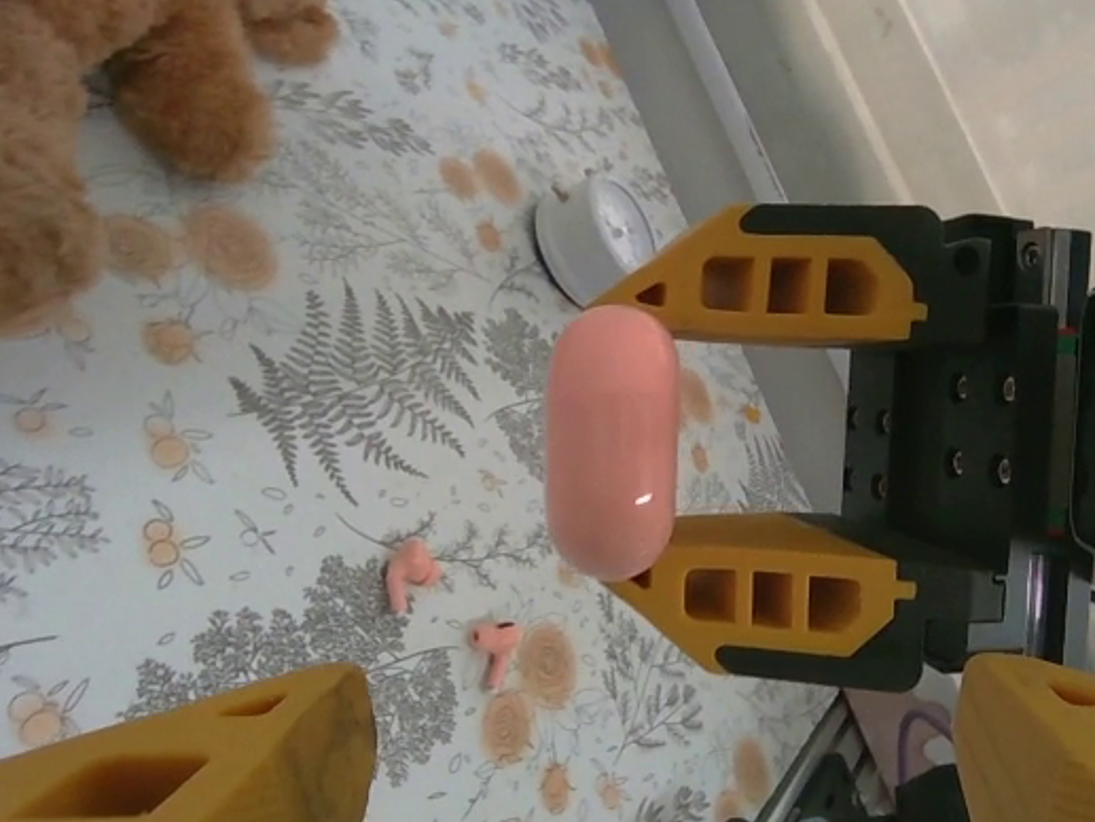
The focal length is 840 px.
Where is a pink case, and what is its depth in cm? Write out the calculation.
Location: (611, 437)
Edges: (614, 306), (614, 581)
Size in pixels = 581 - 306 = 275 px
True size ≈ 4.3 cm
Depth = focal length * true size / size in pixels = 840 * 4.3 / 275 = 13.1 cm
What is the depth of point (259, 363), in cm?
33.9
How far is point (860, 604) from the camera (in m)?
0.159
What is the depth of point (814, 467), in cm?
83.1
